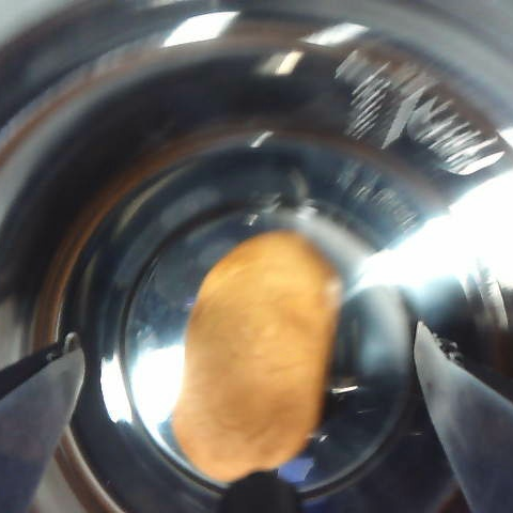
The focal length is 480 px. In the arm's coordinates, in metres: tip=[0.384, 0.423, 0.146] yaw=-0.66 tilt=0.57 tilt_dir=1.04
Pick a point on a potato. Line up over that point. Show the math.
Potato: at (258, 352)
Going straight down, the gripper lands at: (258, 348)
Gap right in the image ≈ 0.000 m
Gap up in the image ≈ -0.001 m
Image right, in the arm's axes = (cos(yaw), sin(yaw)) = (cos(-0.66), sin(-0.66)) = (0.790, -0.613)
Image up, in the arm's axes = (-sin(yaw), cos(yaw)) = (0.613, 0.790)
Move = gap right × image right + gap up × image up = 0.000 × (0.790, -0.613) + (-0.001) × (0.613, 0.790) = (-0.001, -0.001) m
New position = tip + move = (0.384, 0.423) + (-0.001, -0.001) = (0.383, 0.422) m
Length of the move = √((-0.001)² + (-0.001)²) = 0.001 m
Lined up before moving (within 0.02 m)? 0.001 < 0.02, so yes
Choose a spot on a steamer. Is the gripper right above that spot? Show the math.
Steamer: at (438, 138)
Going straight down, the gripper lands at: (258, 348)
Gap right in the image ≈ 0.062 m
Gap up in the image ≈ 0.072 m
Image right, in the arm's axes = (cos(yaw), sin(yaw)) = (cos(-0.66), sin(-0.66)) = (0.790, -0.613)
Image up, in the arm's axes = (-sin(yaw), cos(yaw)) = (0.613, 0.790)
Move = gap right × image right + gap up × image up = 0.062 × (0.790, -0.613) + 0.072 × (0.613, 0.790) = (0.093, 0.019) m
New position = tip + move = (0.384, 0.423) + (0.093, 0.019) = (0.477, 0.442) m
Length of the move = √(0.093² + 0.019²) = 0.095 m
Lined up (within 0.02 m)? 0.095 ≥ 0.02, so no
